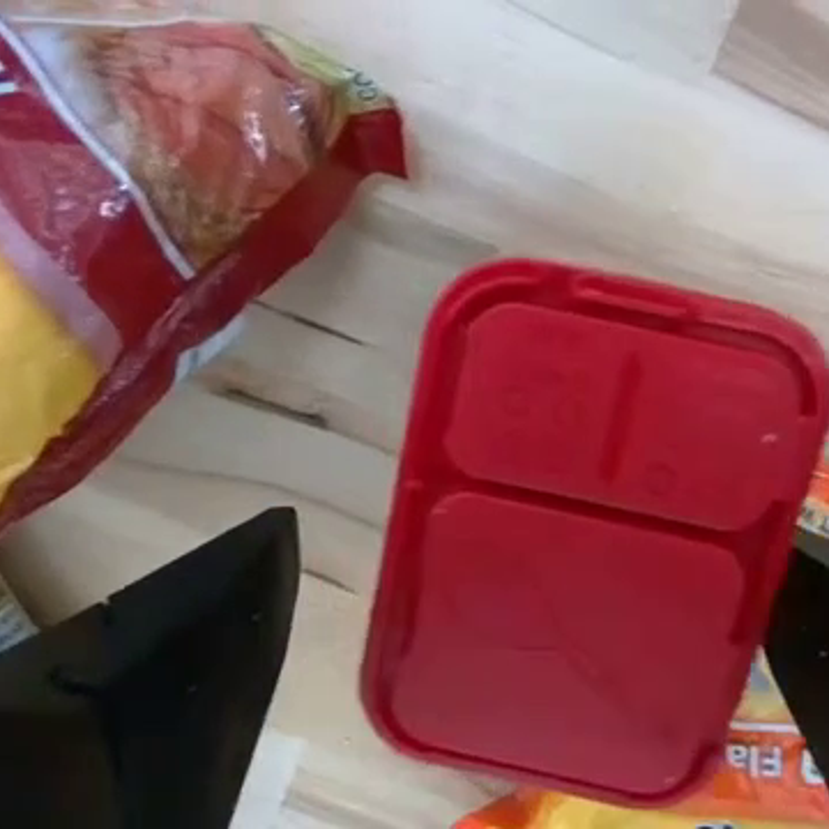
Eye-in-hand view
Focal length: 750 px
**Question:** If a tool sits on the left side of the orange packet at (777, 786) in the camera's view and pushes it sideways, will the orange packet at (777, 786) move away from the gripper?
A: no
B: yes
**Answer:** B: yes

**Question:** Does the left side of the frame lie nearer to the flat red rectangular tin at (595, 530) than the right side does?
A: yes
B: no
**Answer:** B: no

